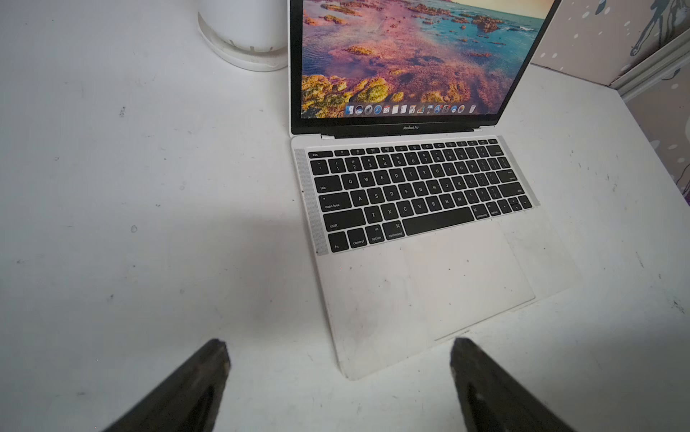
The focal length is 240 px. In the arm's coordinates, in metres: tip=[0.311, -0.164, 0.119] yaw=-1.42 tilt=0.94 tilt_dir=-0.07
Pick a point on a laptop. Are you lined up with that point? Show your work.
Laptop: pixel (406, 74)
Going straight down, the gripper lands at: (302, 341)
Error right in the picture ≈ 0.080 m
Error up in the picture ≈ 0.229 m
Picture right, in the arm's axes = (cos(yaw), sin(yaw)) = (cos(-1.42), sin(-1.42)) = (0.150, -0.989)
Picture up, in the arm's axes = (-sin(yaw), cos(yaw)) = (0.989, 0.150)
Move = error right × picture right + error up × picture up = 0.080 × (0.150, -0.989) + 0.229 × (0.989, 0.150) = (0.238, -0.045) m
Goal = tip + move = (0.311, -0.164) + (0.238, -0.045) = (0.549, -0.209) m
Length of the move = √(0.238² + (-0.045)²) = 0.242 m
Lined up (within 0.02 m)? 0.242 ≥ 0.02, so no
